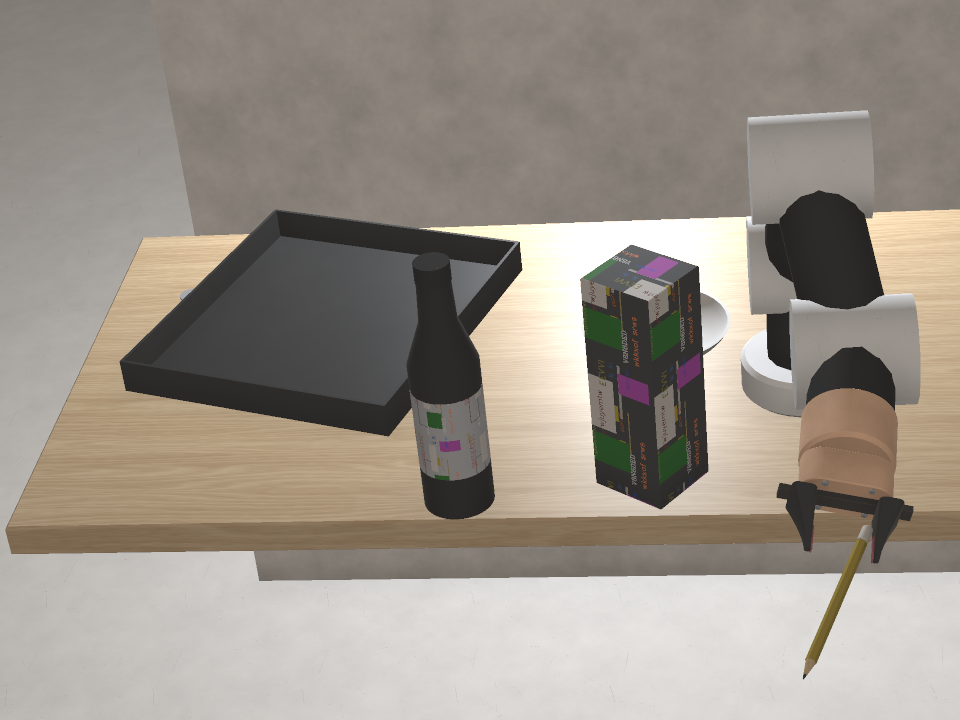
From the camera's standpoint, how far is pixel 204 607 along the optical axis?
2779mm

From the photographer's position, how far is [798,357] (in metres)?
1.637

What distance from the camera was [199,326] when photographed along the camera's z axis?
212.2 centimetres

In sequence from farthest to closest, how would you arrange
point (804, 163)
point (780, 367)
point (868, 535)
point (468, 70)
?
point (468, 70)
point (780, 367)
point (804, 163)
point (868, 535)

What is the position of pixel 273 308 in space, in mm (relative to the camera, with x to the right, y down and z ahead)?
(-203, -51, 2138)

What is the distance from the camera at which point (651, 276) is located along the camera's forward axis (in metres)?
1.726

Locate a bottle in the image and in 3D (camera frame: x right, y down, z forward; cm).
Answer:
[447, 399], at (-2.6, 3.2, 175.3)

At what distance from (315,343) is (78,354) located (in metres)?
1.355

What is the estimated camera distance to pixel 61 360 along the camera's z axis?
3.337 metres

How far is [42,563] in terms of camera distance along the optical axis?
2.893 meters

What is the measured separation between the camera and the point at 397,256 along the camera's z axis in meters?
2.204

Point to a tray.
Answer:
(314,320)

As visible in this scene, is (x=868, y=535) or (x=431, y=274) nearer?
(x=868, y=535)

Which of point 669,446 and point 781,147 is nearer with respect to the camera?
point 781,147

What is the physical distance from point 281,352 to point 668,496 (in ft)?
1.478

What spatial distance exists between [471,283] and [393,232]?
0.366ft

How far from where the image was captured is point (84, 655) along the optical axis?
271.9 centimetres

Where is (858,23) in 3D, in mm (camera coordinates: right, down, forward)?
(404, -360, 2322)

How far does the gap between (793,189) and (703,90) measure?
0.733 m
